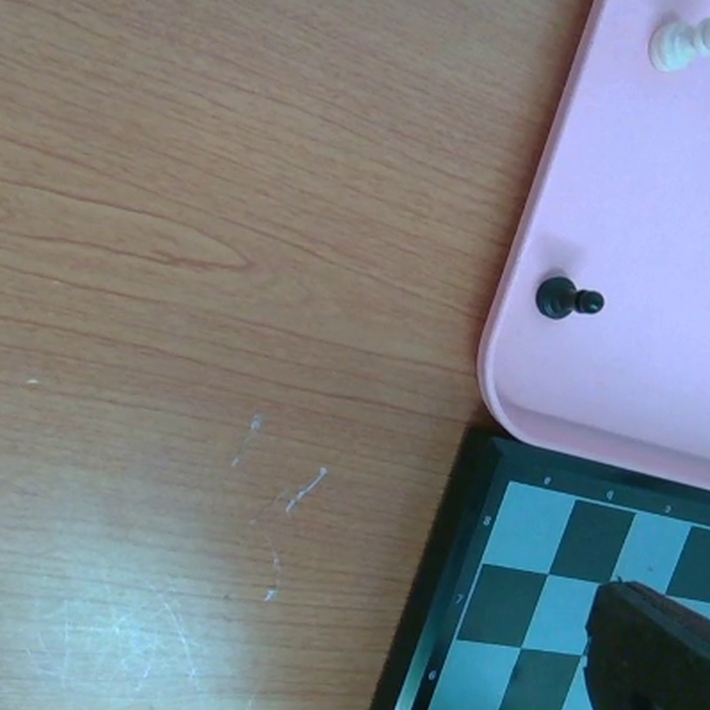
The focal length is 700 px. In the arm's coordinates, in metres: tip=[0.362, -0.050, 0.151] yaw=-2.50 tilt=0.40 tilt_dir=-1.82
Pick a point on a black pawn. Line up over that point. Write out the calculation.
Black pawn: pixel (559, 299)
Spot straight below the gripper: (133, 406)
Error right in the picture: about 0.153 m
Error up in the picture: about 0.032 m
Picture right, in the arm's axes = (cos(yaw), sin(yaw)) = (cos(-2.50), sin(-2.50)) = (-0.801, -0.598)
Picture up, in the arm's axes = (-sin(yaw), cos(yaw)) = (0.598, -0.801)
Move = error right * picture right + error up * picture up = 0.153 * (-0.801, -0.598) + 0.032 * (0.598, -0.801) = (-0.103, -0.117) m
New position = tip + move = (0.362, -0.050) + (-0.103, -0.117) = (0.259, -0.167) m
Length of the move = sqrt((-0.103)^2 + (-0.117)^2) = 0.156 m
Already lined up (within 0.02 m)? 0.156 >= 0.02, so no
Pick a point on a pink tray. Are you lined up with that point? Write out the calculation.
Pink tray: pixel (678, 207)
Spot straight below the gripper: (133, 406)
Error right in the picture: about 0.211 m
Error up in the picture: about 0.066 m
Picture right, in the arm's axes = (cos(yaw), sin(yaw)) = (cos(-2.50), sin(-2.50)) = (-0.801, -0.598)
Picture up, in the arm's axes = (-sin(yaw), cos(yaw)) = (0.598, -0.801)
Move = error right * picture right + error up * picture up = 0.211 * (-0.801, -0.598) + 0.066 * (0.598, -0.801) = (-0.130, -0.179) m
New position = tip + move = (0.362, -0.050) + (-0.130, -0.179) = (0.232, -0.229) m
Length of the move = sqrt((-0.130)^2 + (-0.179)^2) = 0.221 m
Lined up (within 0.02 m)? 0.221 >= 0.02, so no
